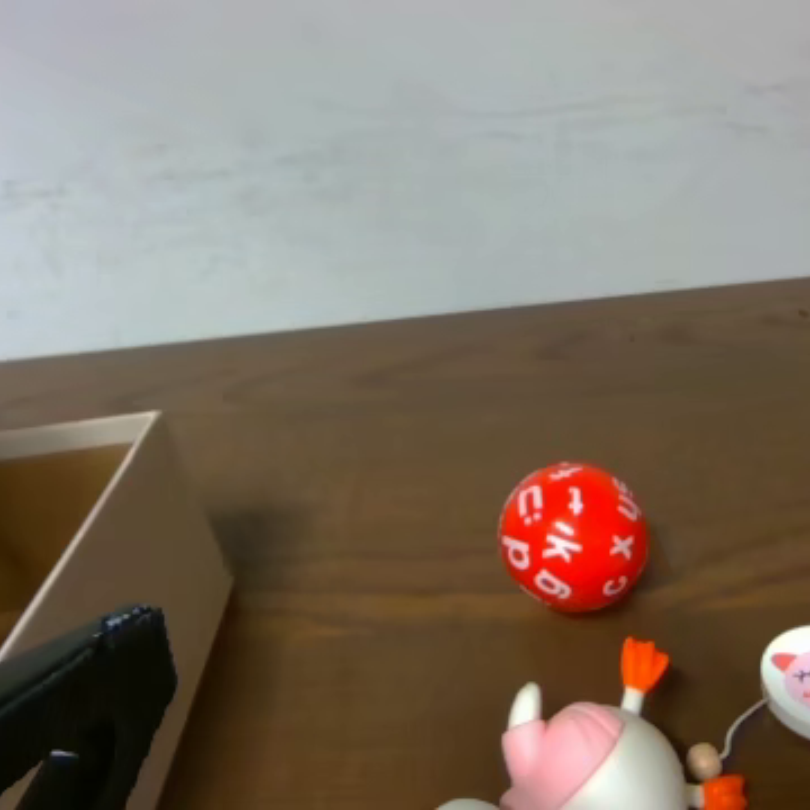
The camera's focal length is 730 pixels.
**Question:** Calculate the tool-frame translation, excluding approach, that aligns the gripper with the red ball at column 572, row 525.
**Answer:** right: 2.5 cm, down: 9.0 cm

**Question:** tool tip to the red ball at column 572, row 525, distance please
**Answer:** approx 19.1 cm

